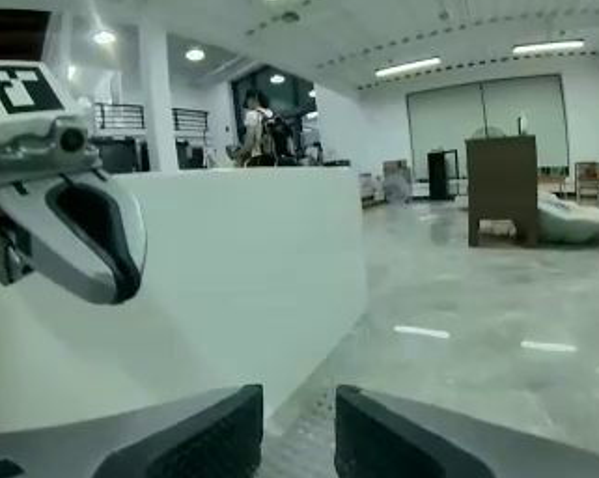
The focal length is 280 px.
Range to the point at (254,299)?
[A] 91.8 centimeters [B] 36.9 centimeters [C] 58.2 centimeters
C
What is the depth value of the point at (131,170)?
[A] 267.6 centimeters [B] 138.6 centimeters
A
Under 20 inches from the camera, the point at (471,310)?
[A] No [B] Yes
A
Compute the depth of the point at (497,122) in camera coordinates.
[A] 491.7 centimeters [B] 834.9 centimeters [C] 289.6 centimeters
A
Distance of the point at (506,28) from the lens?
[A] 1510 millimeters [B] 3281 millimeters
B
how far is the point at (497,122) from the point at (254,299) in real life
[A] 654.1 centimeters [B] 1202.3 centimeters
A
